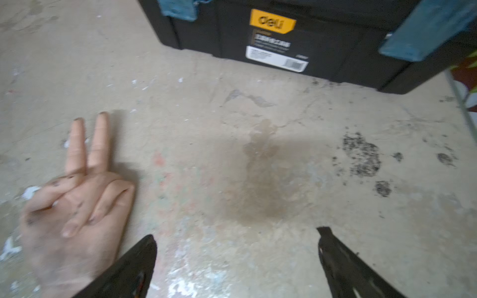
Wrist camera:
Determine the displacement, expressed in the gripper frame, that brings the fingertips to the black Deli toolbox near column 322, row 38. right: 9.8 cm, up: 10.8 cm and forward: 16.9 cm
